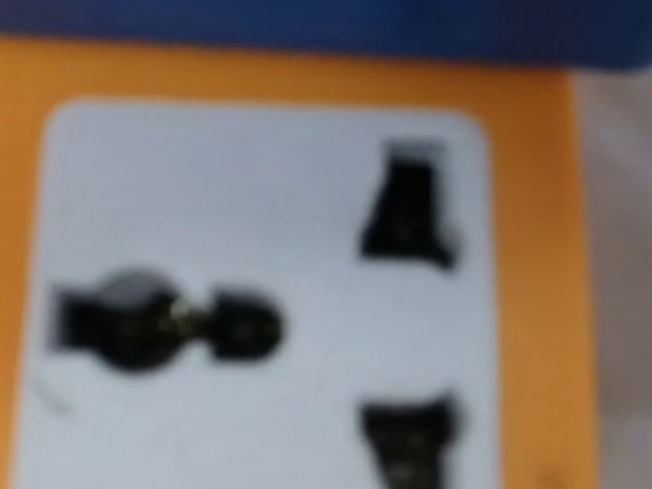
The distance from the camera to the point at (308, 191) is 7.9 cm.
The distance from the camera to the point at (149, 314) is 7.6 cm.
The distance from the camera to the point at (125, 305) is 7.6 cm.
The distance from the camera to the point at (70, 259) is 7.5 cm.
